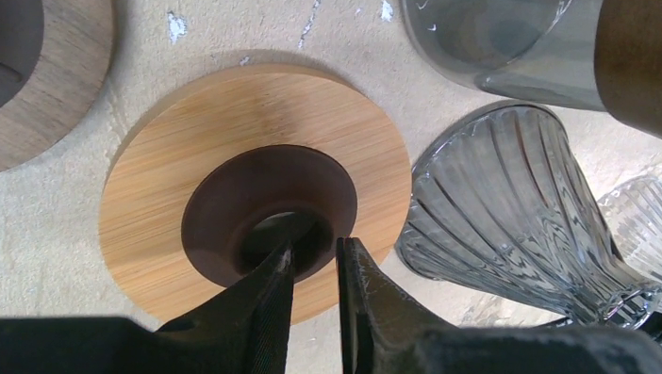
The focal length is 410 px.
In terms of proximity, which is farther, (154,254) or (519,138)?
(519,138)

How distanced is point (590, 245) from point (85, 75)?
18.1cm

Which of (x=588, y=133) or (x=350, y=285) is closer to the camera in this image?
(x=350, y=285)

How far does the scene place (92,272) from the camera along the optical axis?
0.514 feet

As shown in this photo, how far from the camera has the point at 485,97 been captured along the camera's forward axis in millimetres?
179

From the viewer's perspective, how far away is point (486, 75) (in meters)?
0.170

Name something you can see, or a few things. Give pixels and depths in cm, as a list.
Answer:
- wooden disc (165, 203): 13.9 cm
- dark collar (223, 221): 13.9 cm

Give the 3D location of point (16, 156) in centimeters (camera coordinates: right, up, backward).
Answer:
(-8.7, 0.8, -11.4)

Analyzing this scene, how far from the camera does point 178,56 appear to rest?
5.02 inches

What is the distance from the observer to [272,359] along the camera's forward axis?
0.103 m

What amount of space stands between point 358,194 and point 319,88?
0.049 metres

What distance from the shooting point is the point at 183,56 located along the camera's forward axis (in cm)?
12.8

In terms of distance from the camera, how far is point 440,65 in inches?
6.27

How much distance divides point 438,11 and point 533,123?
0.082m

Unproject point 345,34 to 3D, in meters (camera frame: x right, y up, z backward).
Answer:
(0.005, 0.054, -0.142)

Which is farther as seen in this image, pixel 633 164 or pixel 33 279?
pixel 633 164

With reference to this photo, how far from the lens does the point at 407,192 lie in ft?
0.573

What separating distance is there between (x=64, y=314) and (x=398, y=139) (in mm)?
151
